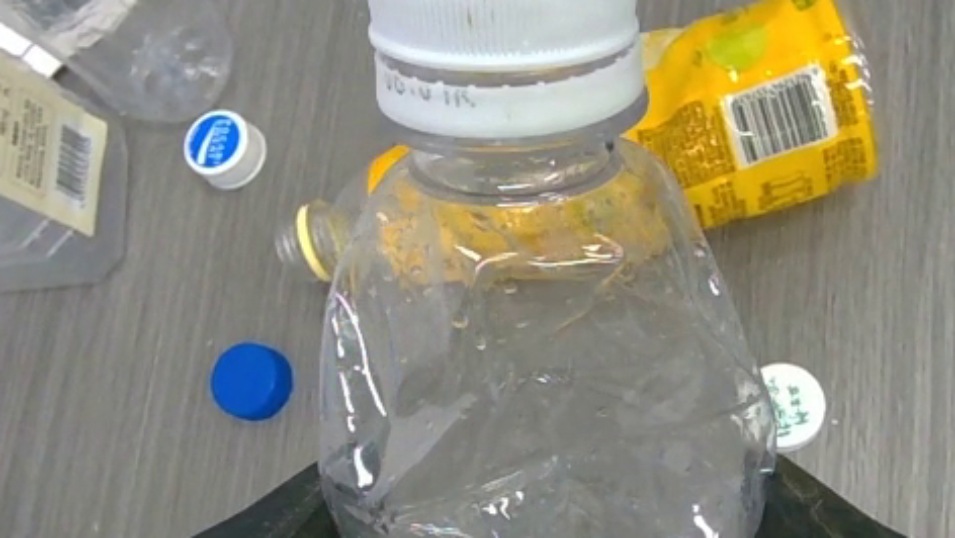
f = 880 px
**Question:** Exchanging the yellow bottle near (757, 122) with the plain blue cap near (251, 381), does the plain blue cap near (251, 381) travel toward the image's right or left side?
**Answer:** right

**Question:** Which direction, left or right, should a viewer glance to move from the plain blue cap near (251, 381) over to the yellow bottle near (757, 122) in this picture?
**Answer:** right

